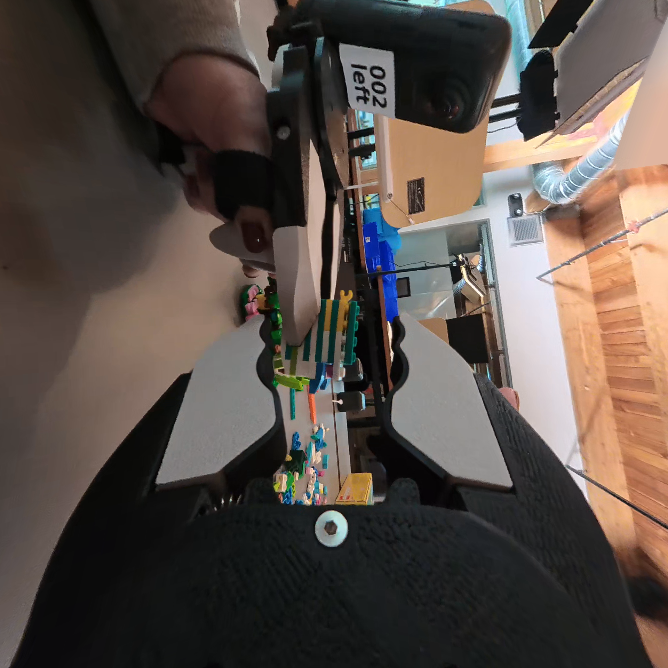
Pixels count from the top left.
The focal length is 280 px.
- the spot at pixel (x=76, y=310) depth from viewpoint: 11.9 centimeters
- camera distance the spot at pixel (x=335, y=8) minus the spot at pixel (x=33, y=483): 3.8 centimeters
- the spot at pixel (x=322, y=129) distance from lens: 13.3 centimeters
